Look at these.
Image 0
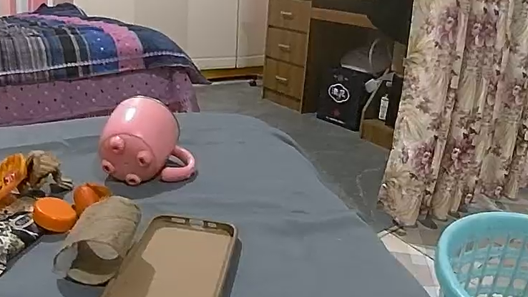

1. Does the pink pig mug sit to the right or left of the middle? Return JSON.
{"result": "left"}
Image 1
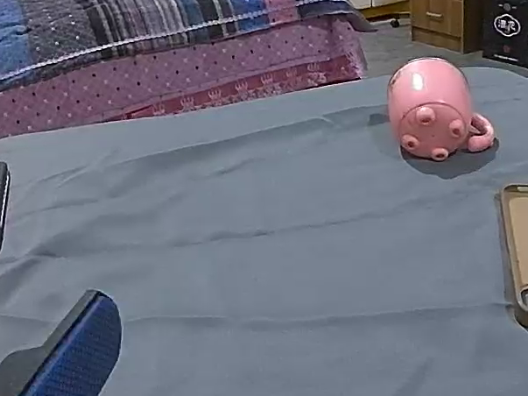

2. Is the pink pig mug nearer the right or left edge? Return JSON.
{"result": "right"}
